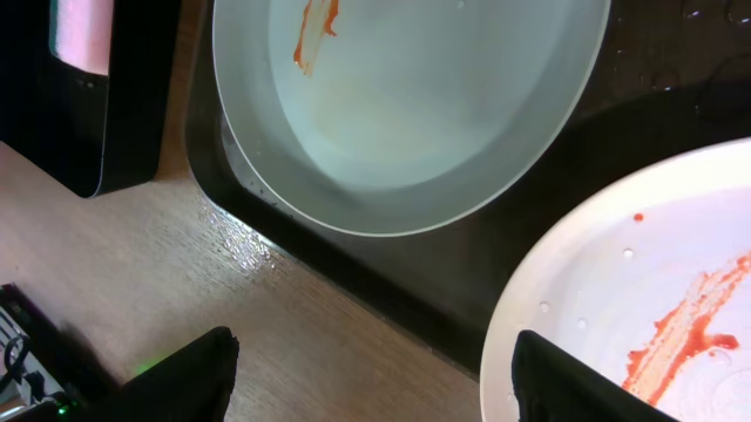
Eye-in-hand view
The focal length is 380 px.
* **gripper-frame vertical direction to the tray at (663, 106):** up
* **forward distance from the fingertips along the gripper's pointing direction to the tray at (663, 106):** 2.9 in
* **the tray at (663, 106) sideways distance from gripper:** right by 4.3 in
